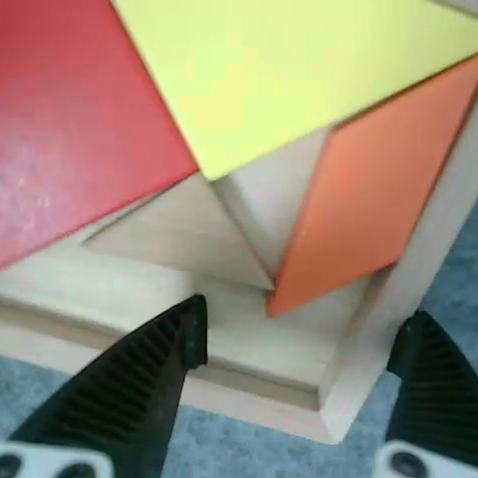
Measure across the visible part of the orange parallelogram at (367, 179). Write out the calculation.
Real size ~ 2.9 cm
Edge pixels: (319, 156), (424, 206)
Size in the image = sqrt((424 - 319)**2 + (206 - 156)**2) = 116 px
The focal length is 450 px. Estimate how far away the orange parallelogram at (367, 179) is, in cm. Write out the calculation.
Depth = focal length * real size / size in the image = 450 * 2.9 / 116 = 11.2 cm
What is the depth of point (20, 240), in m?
0.12
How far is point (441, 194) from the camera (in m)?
0.11
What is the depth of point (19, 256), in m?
0.13
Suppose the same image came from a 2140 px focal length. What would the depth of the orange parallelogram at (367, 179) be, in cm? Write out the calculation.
Depth = focal length * real size / size in the image = 2140 * 2.9 / 116 = 53.5 cm
